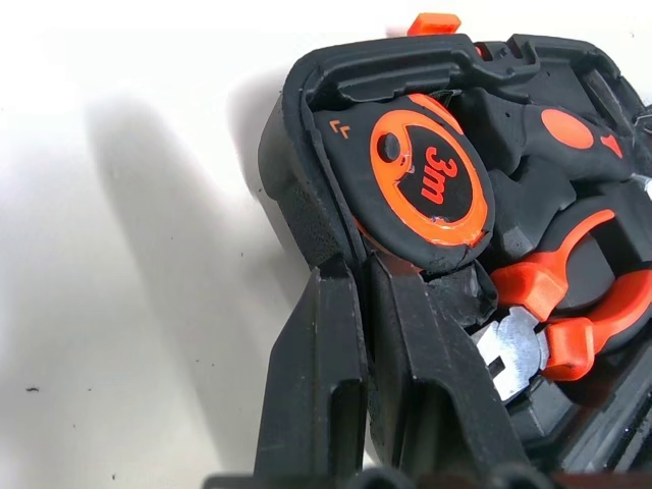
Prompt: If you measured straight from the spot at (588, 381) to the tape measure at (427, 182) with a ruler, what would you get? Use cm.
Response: Somewhere around 8.6cm.

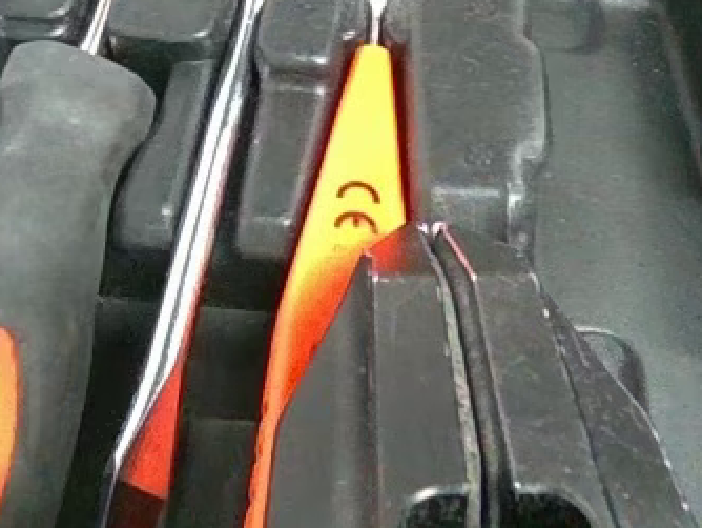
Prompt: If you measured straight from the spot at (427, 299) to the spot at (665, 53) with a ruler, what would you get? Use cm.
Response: Somewhere around 7.6cm.

